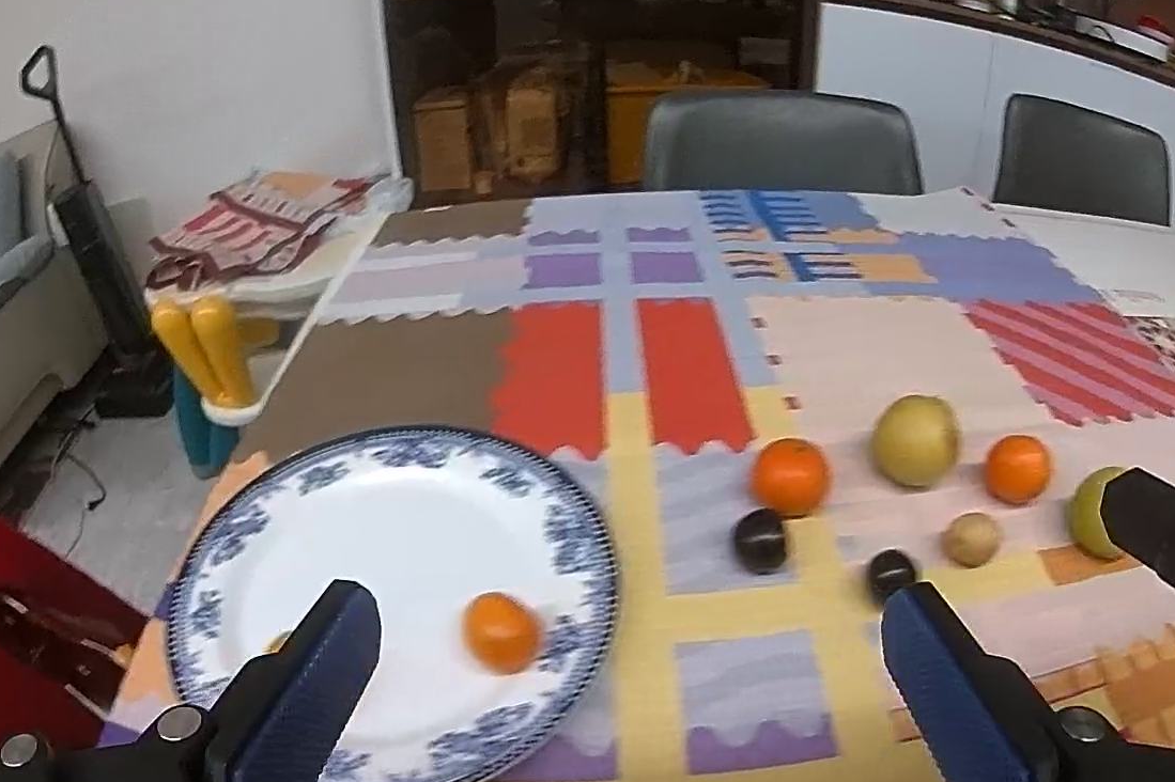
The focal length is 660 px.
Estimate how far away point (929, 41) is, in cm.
104.6
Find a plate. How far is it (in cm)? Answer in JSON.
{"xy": [433, 517], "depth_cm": 32.1}
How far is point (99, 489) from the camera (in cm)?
131.4
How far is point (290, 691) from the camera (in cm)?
7.8
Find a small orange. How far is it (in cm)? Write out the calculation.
Pixel: (789, 473)
Opposite edges: (757, 455), (826, 496)
Size in pixels = √((826 − 757)² + (496 − 455)²) = 80 px
Actual size ≈ 4.0 cm
Depth = focal length × actual size ÷ size in pixels = 660 × 4.0 ÷ 80 = 33.0 cm
